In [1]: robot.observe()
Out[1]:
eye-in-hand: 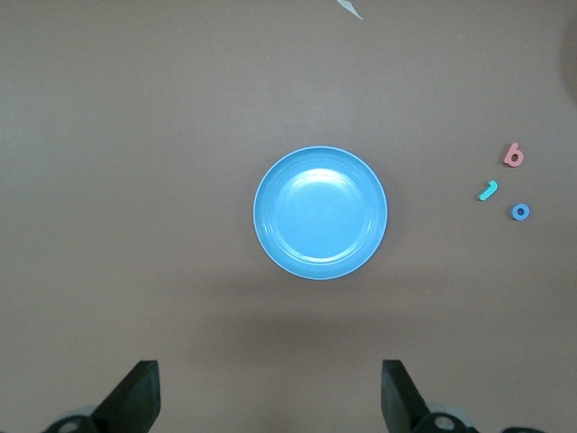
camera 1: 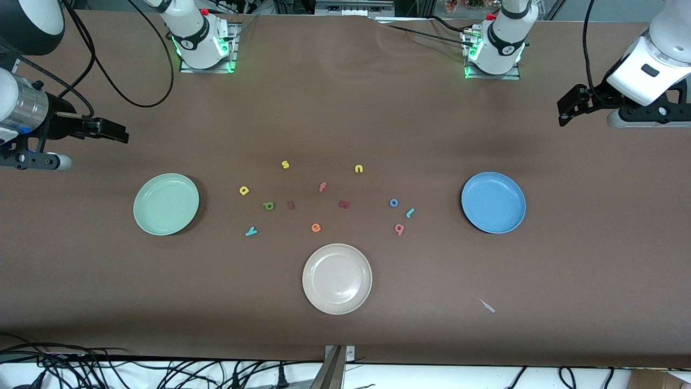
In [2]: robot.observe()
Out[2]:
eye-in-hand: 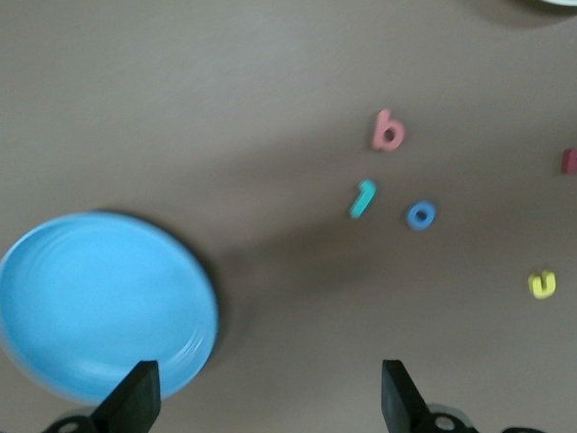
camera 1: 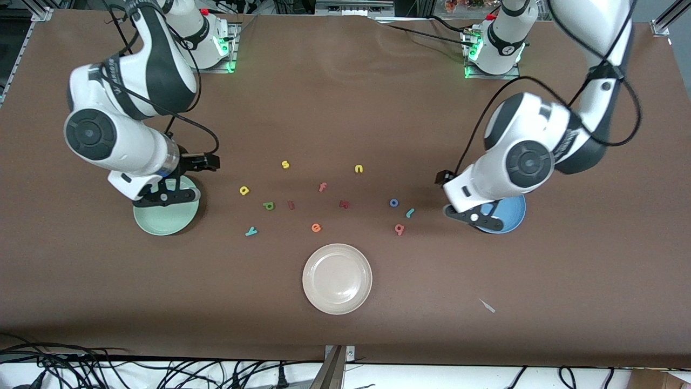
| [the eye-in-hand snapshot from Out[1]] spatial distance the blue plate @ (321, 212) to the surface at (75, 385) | 0.50 meters |
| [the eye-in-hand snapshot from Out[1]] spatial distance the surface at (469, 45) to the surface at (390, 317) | 0.42 meters |
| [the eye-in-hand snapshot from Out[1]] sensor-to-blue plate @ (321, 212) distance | 0.57 meters |
